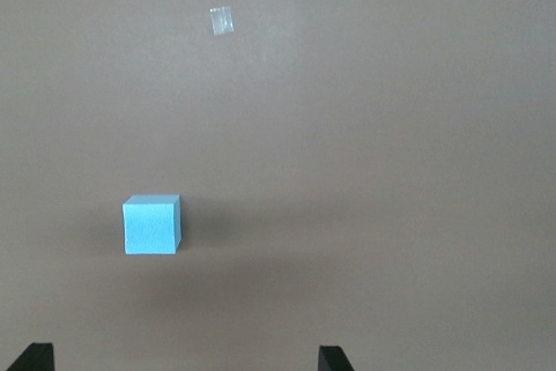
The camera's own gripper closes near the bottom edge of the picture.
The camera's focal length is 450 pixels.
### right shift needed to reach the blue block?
no

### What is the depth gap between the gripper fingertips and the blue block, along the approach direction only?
It's 366 mm.

